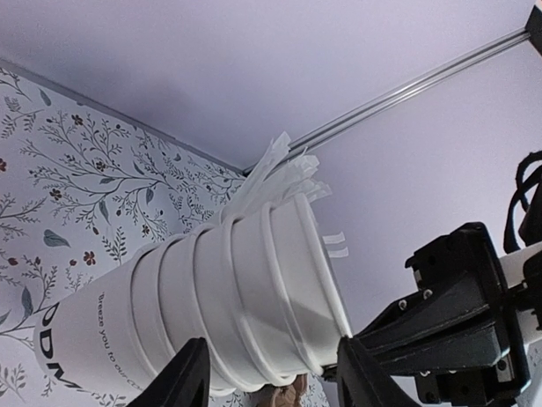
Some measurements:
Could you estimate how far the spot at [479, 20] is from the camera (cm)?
49.4 cm.
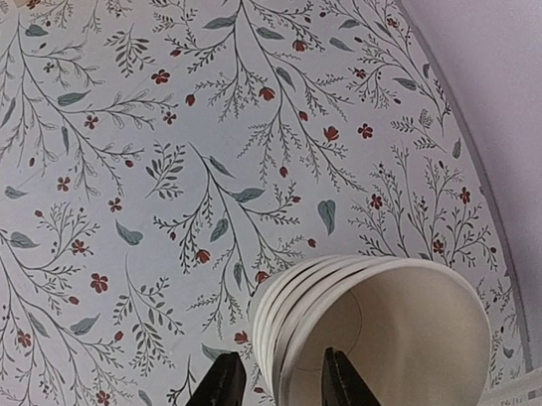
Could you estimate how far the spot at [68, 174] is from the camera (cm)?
26.5 cm.
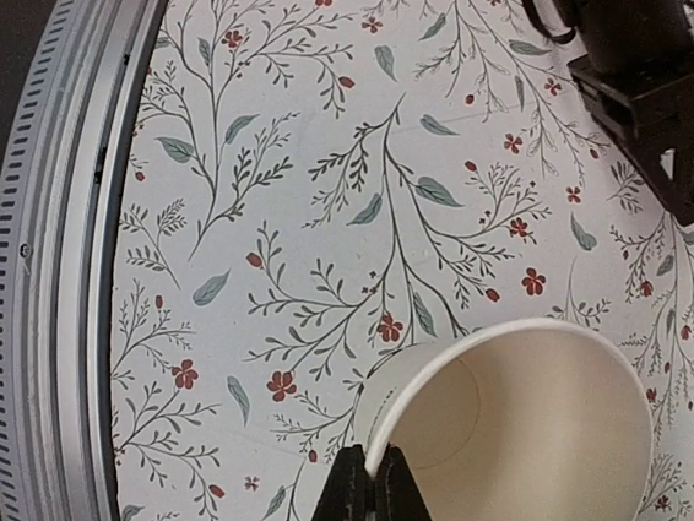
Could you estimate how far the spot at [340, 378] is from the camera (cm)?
24.2 cm.
